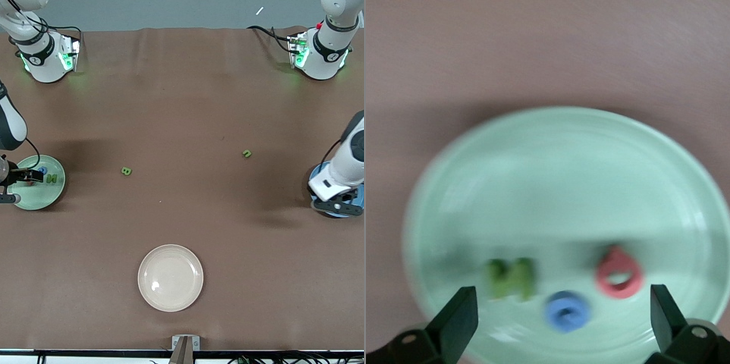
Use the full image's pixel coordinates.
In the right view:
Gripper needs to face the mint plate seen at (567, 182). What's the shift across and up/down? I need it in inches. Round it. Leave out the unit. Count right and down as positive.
0, -2
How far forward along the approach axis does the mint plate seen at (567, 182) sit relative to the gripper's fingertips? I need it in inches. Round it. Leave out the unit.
1
